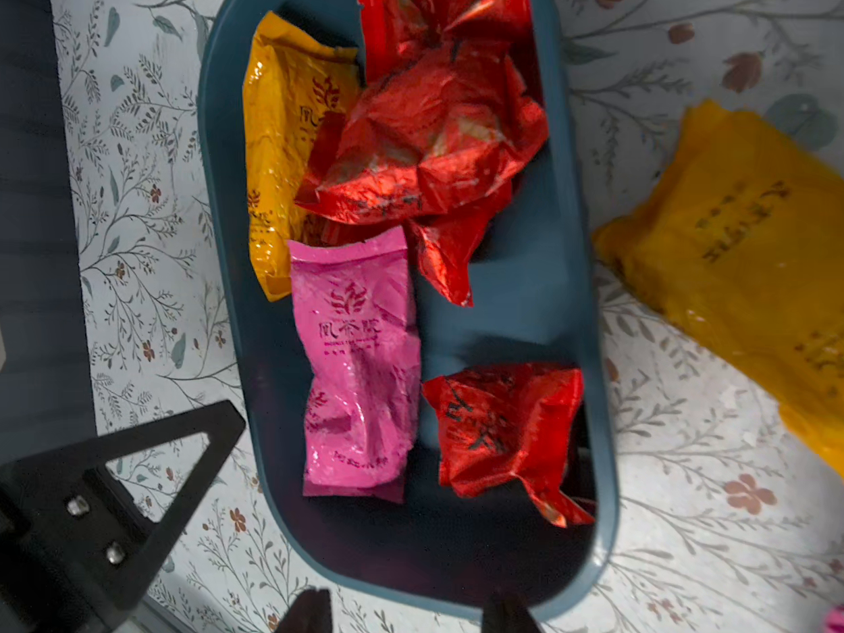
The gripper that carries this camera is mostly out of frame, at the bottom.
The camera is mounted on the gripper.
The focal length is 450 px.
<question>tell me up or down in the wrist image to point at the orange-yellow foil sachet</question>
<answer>up</answer>
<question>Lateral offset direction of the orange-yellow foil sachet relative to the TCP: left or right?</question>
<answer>right</answer>
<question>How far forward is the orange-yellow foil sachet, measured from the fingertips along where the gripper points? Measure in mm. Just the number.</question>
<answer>54</answer>
